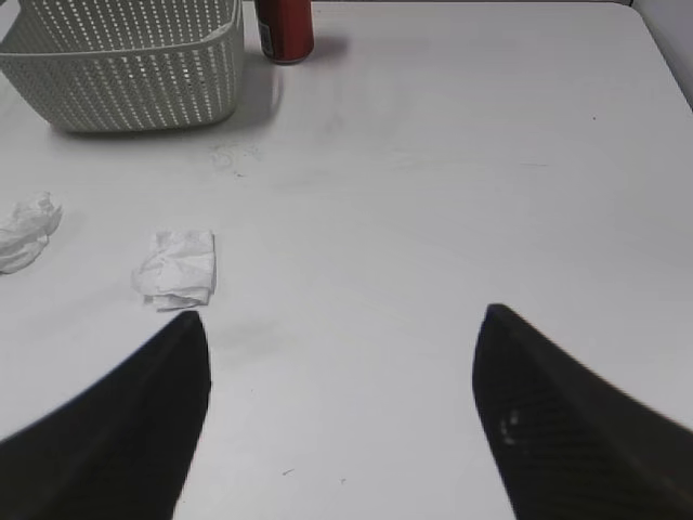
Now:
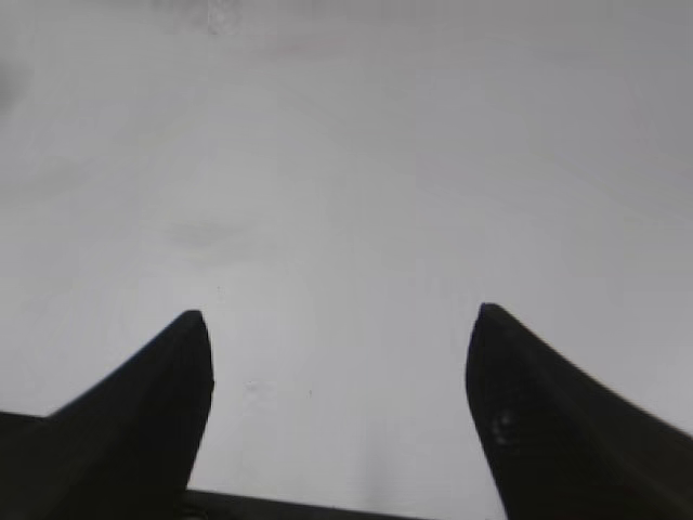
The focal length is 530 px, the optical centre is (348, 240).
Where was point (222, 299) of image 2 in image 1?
[257, 400]
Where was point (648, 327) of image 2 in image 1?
[660, 396]
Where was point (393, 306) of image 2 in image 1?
[415, 394]
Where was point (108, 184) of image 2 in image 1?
[156, 308]
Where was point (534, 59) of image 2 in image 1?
[514, 176]
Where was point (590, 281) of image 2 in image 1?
[597, 357]
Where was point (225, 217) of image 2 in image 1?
[258, 327]
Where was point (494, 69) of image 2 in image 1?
[480, 187]
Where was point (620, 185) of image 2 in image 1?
[609, 271]
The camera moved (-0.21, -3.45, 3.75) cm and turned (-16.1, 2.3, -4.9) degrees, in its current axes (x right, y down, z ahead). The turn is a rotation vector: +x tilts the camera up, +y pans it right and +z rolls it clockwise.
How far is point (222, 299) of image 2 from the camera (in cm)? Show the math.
In image 1: (257, 400)
Lens distortion: small
Without the rotation = (257, 400) rotated by (16.1, -2.3, 4.9) degrees = (232, 238)
Shift in y = 238 − 299 = -61 px
Pixels from centre = 238 − 240 = -2 px
Depth = (focal length × move down − pixels from centre × move ahead) / shift = (530 × (-3.45) − (-2) × 3.75) / (-61) = (-1828.5 − (-7.5)) / (-61) = -1821 / (-61) = 29.9 cm
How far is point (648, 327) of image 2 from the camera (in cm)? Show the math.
In image 1: (660, 396)
Lens distortion: small
Without the rotation = (660, 396) rotated by (16.1, -2.3, 4.9) degrees = (611, 264)
Shift in y = 264 − 327 = -63 px
Pixels from centre = 264 − 240 = 24 px
Depth = (focal length × move down − pixels from centre × move ahead) / shift = (530 × (-3.45) − 24 × 3.75) / (-63) = (-1828.5 − 90) / (-63) = -1918.5 / (-63) = 30.5 cm
